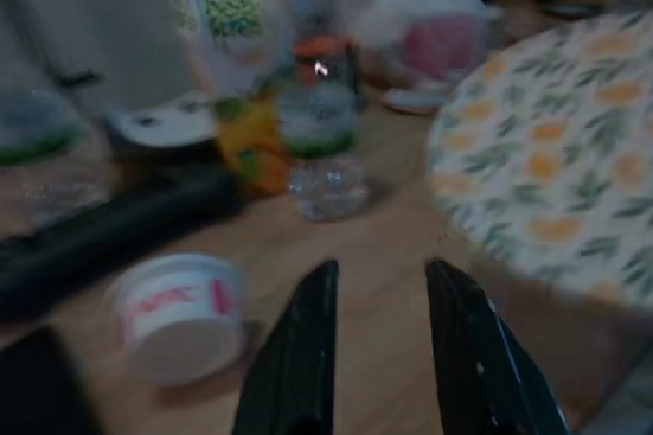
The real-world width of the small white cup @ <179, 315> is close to 6.4 centimetres.
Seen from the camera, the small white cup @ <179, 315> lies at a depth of 22.1 centimetres.
